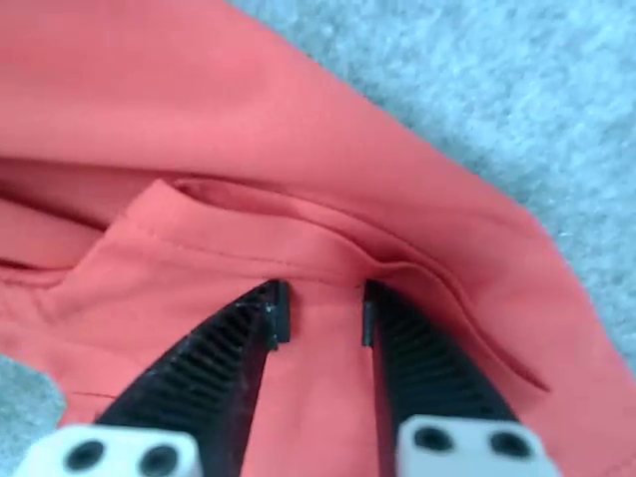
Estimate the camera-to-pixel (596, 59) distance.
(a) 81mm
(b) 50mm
(a)
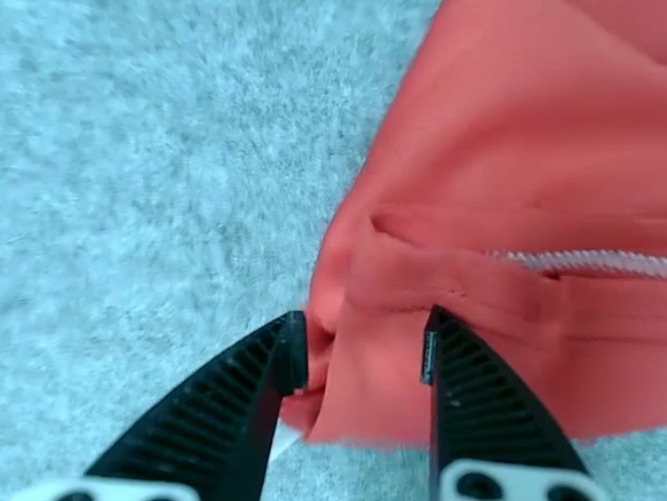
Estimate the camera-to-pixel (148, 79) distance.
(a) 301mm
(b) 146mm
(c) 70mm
(b)
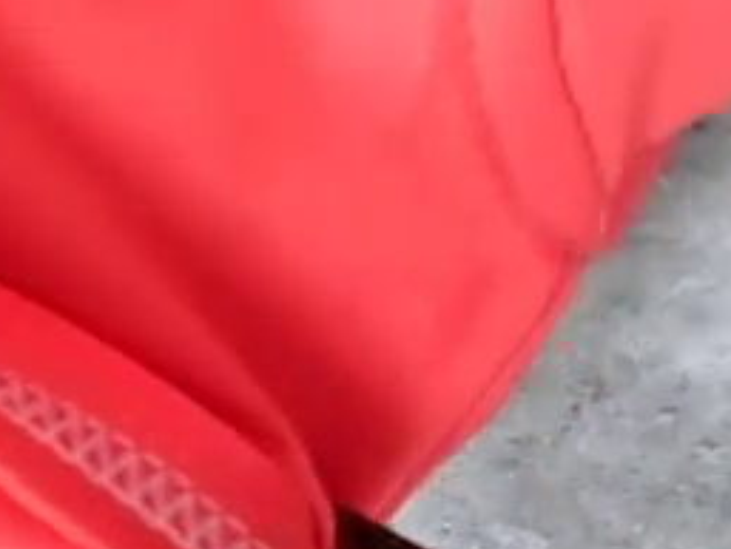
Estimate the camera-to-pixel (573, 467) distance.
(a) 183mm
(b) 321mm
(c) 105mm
(a)
